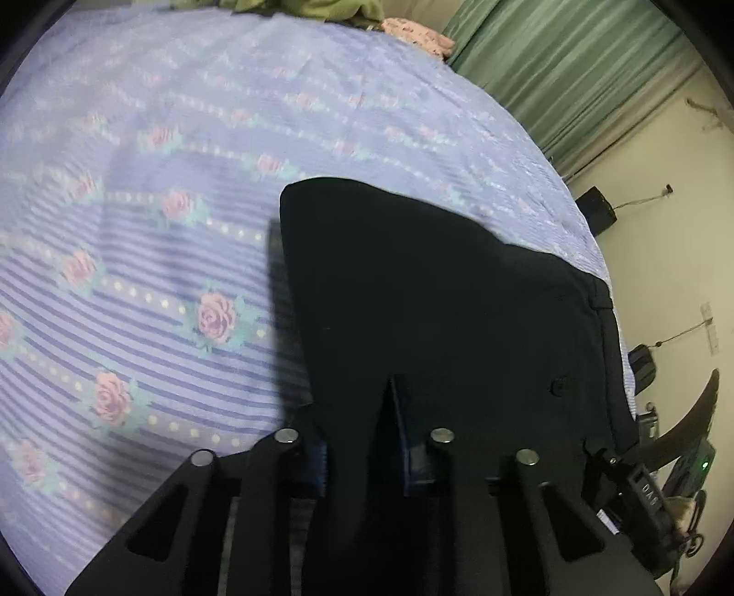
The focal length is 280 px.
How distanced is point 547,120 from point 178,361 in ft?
7.476

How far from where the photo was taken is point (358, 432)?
0.341ft

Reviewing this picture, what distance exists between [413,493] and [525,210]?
358mm

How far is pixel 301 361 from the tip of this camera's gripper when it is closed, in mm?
31

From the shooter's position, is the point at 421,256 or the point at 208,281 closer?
the point at 208,281

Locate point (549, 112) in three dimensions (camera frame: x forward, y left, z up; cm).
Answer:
(126.3, -128.7, 137.6)

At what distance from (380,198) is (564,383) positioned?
20.2 cm

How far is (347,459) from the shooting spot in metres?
0.097

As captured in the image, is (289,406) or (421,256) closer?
(289,406)

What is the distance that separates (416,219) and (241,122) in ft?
0.483

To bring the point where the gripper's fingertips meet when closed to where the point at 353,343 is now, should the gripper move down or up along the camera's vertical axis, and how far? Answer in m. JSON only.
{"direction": "up", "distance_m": 0.021}

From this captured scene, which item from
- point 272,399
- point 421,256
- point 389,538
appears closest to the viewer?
point 389,538

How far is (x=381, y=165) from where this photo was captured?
7.68 inches

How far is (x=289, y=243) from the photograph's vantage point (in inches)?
5.08

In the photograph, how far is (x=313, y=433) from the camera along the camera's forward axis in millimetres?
86

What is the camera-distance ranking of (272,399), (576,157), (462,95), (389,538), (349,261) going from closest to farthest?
1. (389,538)
2. (272,399)
3. (349,261)
4. (462,95)
5. (576,157)

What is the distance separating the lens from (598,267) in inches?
17.93

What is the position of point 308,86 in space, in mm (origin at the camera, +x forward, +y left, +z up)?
(211, 54, 223)

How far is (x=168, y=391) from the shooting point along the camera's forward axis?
94 mm

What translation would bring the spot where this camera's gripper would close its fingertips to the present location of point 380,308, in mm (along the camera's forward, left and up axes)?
(5, -8, 36)

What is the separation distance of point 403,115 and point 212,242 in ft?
0.858

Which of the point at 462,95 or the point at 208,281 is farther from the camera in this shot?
the point at 462,95

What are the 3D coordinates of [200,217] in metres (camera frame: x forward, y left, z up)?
(0.126, 0.086, 0.049)

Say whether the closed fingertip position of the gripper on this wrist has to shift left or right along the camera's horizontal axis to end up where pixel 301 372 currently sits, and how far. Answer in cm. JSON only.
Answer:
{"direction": "left", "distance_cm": 2.8}

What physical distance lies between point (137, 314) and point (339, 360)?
0.096 m

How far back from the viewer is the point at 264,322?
0.406ft

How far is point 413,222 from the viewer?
0.166m
